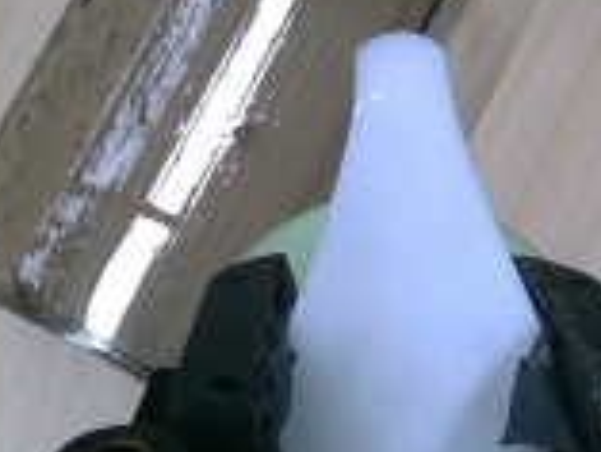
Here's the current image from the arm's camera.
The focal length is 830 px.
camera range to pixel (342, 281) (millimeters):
97
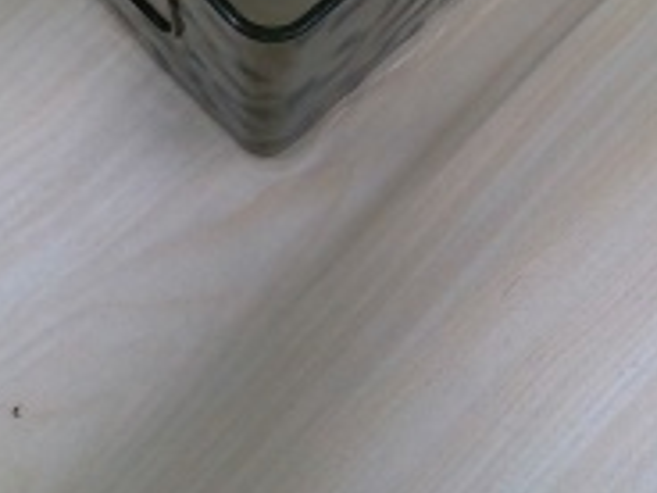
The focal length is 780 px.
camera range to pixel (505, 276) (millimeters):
229
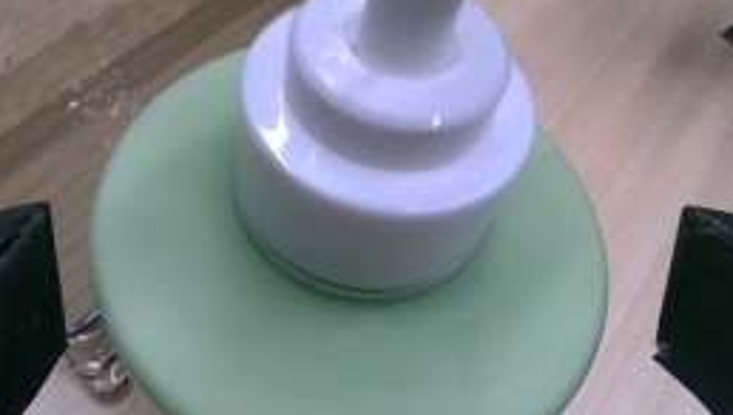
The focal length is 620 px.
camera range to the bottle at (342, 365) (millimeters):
82
